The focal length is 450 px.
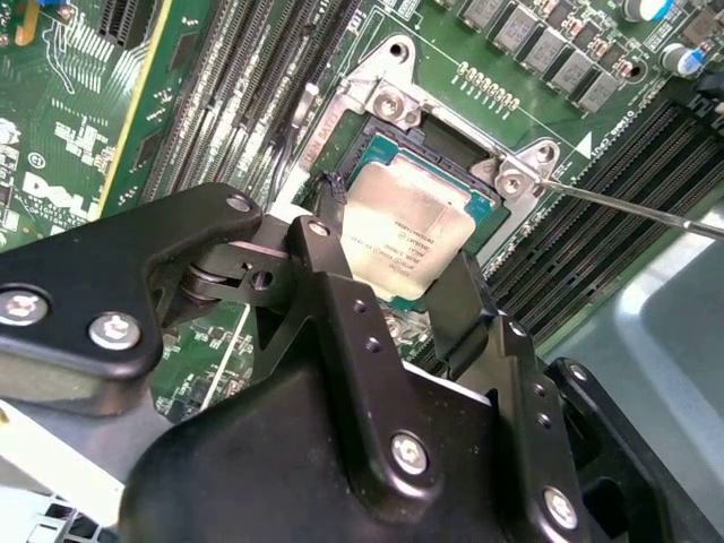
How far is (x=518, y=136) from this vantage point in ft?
0.458

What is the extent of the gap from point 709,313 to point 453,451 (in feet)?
0.386

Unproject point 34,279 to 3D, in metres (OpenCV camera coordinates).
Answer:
(-0.047, 0.002, 0.064)

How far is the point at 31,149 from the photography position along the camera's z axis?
0.468ft

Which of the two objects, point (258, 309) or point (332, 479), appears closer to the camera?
point (332, 479)

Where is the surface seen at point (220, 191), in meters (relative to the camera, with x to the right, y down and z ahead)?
(-0.034, -0.019, 0.109)

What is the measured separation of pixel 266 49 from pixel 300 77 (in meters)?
0.012

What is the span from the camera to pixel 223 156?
0.462ft

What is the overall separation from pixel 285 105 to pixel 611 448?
0.123 metres

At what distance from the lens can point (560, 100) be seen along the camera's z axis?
134mm

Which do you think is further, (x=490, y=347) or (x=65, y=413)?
(x=490, y=347)

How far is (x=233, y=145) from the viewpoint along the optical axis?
13.9 cm

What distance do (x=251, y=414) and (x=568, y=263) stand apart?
0.452 ft

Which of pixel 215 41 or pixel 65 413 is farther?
pixel 215 41

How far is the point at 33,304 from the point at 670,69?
0.160 meters

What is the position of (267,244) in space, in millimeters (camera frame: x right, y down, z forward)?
(-23, -6, 109)

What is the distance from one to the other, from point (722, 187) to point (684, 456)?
0.087m

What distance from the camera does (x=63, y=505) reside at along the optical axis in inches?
8.66

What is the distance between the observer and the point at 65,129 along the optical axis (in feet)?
0.456

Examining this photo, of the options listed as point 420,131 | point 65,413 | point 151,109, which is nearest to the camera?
point 65,413

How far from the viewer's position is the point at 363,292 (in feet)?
0.304

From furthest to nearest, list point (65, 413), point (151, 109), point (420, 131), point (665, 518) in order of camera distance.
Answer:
1. point (420, 131)
2. point (151, 109)
3. point (665, 518)
4. point (65, 413)

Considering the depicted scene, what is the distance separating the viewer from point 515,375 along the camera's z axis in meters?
0.098
